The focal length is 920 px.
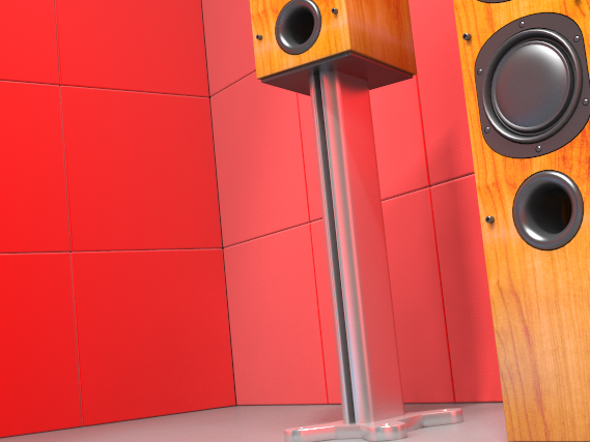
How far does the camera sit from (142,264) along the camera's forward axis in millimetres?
2793

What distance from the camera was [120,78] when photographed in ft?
9.38

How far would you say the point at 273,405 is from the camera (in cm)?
271

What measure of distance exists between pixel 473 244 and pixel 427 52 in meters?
0.47

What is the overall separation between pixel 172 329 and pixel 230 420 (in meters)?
0.62

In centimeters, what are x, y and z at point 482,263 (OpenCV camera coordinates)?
(41, 9, 199)

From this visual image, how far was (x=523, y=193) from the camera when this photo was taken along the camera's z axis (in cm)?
116

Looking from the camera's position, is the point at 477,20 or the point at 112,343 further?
the point at 112,343

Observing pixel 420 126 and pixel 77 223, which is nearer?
pixel 420 126

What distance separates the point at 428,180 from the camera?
214 cm

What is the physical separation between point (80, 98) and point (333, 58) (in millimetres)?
1406

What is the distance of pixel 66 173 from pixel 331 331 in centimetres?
92

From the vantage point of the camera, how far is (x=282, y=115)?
2.66 m

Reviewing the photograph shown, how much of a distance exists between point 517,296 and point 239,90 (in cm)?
183

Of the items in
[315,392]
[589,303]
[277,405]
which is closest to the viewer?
[589,303]

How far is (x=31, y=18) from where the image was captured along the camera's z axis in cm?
273

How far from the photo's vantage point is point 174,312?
2.83 metres

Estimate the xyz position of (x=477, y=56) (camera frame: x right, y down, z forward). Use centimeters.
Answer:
(24, -22, 122)

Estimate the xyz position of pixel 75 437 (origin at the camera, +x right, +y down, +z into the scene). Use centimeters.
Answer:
(-53, 52, 224)

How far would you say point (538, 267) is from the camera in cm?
115

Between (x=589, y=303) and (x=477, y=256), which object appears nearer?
(x=589, y=303)

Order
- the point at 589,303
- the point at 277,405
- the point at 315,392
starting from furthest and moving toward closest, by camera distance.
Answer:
the point at 277,405 > the point at 315,392 > the point at 589,303

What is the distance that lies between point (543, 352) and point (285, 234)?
61.1 inches
